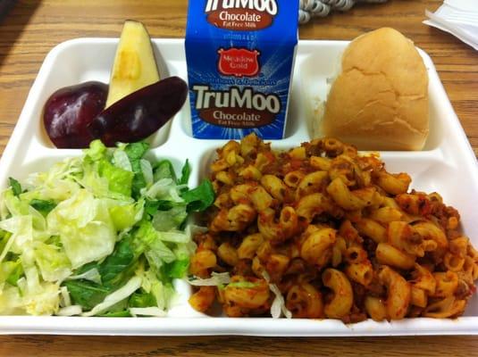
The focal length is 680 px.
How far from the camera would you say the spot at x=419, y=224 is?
Approximately 0.343 m.

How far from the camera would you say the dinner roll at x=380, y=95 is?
Approximately 0.394 m.

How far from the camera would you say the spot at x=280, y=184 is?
Approximately 0.346 m.

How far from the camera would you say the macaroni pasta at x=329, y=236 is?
Approximately 0.319 m.

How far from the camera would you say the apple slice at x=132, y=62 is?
Approximately 0.426 m.

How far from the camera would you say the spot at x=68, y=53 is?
Approximately 0.457 m.

